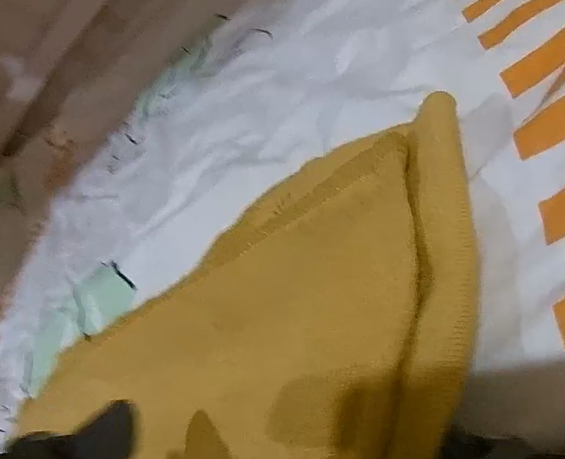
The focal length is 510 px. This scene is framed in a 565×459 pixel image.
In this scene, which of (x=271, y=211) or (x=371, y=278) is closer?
(x=371, y=278)

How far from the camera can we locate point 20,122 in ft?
3.830

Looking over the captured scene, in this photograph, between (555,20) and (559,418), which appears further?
(555,20)

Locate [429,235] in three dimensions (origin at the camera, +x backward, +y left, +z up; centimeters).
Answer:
(-14.1, -4.2, -0.1)

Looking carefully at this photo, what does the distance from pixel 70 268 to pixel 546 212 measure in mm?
509

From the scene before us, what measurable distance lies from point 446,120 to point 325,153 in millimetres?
75

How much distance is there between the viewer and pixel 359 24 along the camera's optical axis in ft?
0.937

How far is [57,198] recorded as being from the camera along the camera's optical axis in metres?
0.871

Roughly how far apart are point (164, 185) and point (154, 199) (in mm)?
14

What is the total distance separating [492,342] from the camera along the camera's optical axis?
114 mm

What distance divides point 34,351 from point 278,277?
353 mm

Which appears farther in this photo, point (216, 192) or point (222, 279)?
point (216, 192)

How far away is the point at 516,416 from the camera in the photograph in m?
0.099

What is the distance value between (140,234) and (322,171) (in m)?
0.210

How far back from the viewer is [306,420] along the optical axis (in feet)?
0.461

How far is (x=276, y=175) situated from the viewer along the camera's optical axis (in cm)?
25.3

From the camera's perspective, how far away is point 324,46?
30.8cm

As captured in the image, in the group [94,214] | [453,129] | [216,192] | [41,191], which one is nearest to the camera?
[453,129]

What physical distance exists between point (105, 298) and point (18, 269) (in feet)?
1.827

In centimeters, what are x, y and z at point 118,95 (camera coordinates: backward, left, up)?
(-89.3, 30.0, 25.5)

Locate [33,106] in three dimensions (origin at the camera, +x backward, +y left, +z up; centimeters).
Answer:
(-114.3, 61.3, 32.3)

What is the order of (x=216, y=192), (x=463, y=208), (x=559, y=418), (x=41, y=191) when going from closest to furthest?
(x=559, y=418) → (x=463, y=208) → (x=216, y=192) → (x=41, y=191)

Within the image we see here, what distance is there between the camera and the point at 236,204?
0.869 ft
